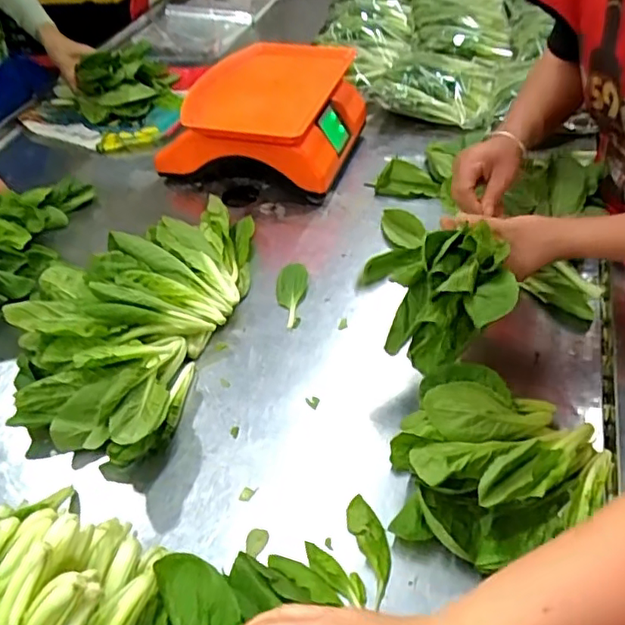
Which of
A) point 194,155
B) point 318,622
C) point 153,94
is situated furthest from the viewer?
point 153,94

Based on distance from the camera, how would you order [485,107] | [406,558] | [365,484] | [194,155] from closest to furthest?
[406,558] → [365,484] → [194,155] → [485,107]

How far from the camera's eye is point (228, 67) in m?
0.930

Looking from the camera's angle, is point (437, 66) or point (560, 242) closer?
point (560, 242)

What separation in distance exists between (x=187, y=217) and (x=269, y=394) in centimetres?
42.7

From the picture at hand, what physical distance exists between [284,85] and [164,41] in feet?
2.141

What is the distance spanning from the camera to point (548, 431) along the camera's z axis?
22.80 inches

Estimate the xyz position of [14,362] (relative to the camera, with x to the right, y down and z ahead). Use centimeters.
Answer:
(-36.5, 6.2, 72.1)

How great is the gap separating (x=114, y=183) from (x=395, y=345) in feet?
2.110

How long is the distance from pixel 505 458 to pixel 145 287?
443mm

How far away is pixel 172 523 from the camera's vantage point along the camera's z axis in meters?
0.558

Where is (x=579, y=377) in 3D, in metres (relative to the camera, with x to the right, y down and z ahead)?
(0.289, 0.070, 0.638)

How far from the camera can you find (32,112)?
118.5 cm

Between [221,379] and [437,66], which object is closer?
[221,379]

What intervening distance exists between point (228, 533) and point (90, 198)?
627 mm

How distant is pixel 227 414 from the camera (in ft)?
2.120

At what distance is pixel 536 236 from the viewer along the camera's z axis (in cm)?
59.5

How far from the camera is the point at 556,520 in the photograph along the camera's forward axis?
52.3cm

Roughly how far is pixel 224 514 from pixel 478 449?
9.71 inches

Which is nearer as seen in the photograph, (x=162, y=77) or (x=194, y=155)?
(x=194, y=155)

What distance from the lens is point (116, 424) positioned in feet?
1.898

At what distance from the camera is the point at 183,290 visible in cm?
71.9

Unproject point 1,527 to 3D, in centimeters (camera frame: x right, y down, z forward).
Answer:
(-24.0, 16.6, 45.4)
